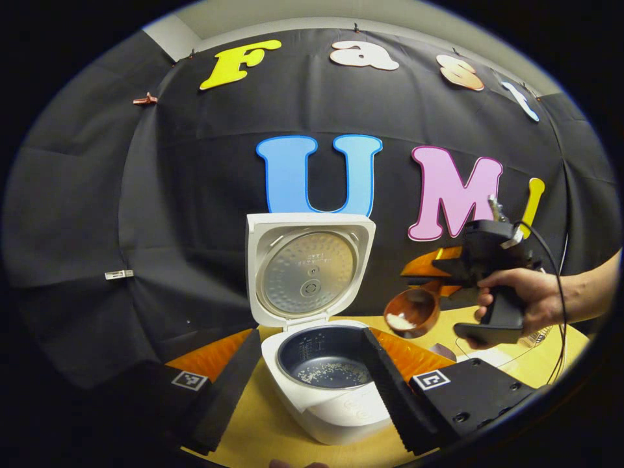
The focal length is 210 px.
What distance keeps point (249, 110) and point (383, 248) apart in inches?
23.62

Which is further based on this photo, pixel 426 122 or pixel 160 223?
pixel 160 223

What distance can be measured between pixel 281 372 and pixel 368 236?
307mm

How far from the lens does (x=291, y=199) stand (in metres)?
0.537

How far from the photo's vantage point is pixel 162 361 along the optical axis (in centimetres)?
46.6

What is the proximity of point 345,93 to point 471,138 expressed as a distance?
1.361 feet

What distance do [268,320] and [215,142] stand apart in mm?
554

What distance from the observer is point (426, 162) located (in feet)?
1.559

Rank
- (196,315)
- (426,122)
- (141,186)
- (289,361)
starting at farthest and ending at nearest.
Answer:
(196,315)
(141,186)
(426,122)
(289,361)

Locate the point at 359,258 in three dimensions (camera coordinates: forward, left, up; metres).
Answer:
(0.404, -0.094, -0.055)

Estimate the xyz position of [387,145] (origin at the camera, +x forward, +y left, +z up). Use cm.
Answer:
(48.3, -19.8, 26.8)

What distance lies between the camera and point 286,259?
33.1 cm

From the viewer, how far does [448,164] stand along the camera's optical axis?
1.531ft

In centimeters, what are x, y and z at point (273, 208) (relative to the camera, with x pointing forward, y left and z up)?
(54.5, 10.1, 7.8)

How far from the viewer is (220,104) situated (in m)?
0.482

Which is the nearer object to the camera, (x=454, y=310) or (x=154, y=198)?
(x=154, y=198)

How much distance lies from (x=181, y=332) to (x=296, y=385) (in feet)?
1.949

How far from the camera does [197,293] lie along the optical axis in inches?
24.49

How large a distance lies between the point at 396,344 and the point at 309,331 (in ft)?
1.014

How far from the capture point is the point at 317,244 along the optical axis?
347 millimetres

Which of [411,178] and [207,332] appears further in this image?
[207,332]

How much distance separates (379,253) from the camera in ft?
1.883

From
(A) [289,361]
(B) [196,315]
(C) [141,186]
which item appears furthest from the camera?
(B) [196,315]
